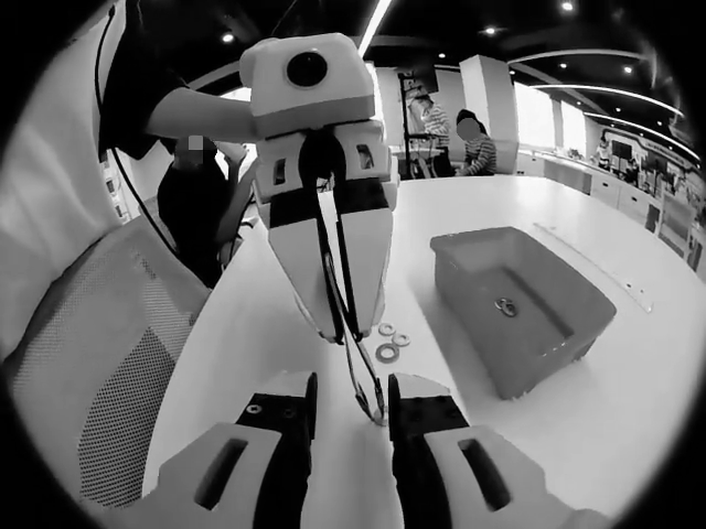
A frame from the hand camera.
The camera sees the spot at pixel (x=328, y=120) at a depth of 12.5 cm.
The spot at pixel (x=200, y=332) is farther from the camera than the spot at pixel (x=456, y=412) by 15.4 cm.
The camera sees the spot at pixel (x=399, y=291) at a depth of 24.6 cm.
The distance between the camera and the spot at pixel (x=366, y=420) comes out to 13.1 cm.
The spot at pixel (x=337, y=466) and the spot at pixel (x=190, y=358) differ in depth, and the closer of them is the spot at pixel (x=337, y=466).
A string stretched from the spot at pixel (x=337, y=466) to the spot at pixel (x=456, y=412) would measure 9.0 cm.
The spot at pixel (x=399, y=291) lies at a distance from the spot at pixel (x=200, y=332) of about 23.7 cm.
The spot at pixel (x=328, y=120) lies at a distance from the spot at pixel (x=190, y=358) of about 25.3 cm.
